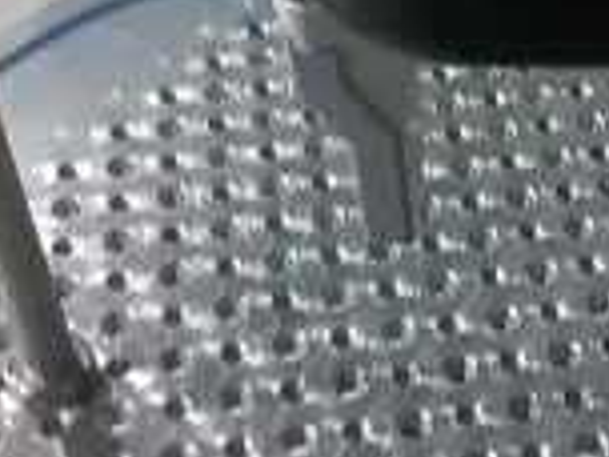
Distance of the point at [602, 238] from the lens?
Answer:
33.9 centimeters
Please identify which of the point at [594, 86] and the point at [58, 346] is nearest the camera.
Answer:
the point at [58, 346]
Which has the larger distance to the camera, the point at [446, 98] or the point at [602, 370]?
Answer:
the point at [446, 98]
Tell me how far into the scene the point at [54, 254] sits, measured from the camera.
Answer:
34.9 centimeters
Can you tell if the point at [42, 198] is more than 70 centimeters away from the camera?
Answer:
no
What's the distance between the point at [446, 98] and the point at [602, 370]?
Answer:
11.1 centimeters
